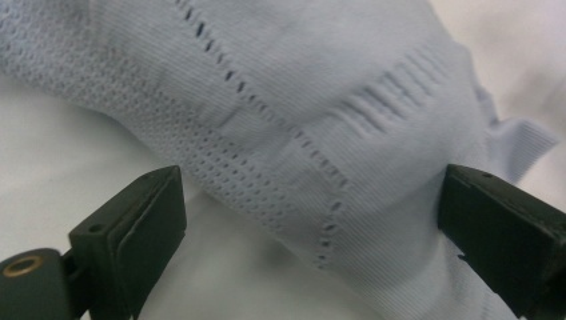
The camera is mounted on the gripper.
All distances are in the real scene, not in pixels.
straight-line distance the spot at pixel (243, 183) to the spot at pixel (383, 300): 6.3 cm
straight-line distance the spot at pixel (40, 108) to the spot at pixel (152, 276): 9.6 cm
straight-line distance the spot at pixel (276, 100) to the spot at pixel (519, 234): 6.3 cm
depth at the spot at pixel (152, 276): 7.0 cm
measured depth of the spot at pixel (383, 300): 9.9 cm
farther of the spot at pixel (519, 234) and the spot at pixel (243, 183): the spot at pixel (243, 183)
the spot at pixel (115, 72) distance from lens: 8.0 cm
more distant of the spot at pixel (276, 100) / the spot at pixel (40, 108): the spot at pixel (40, 108)
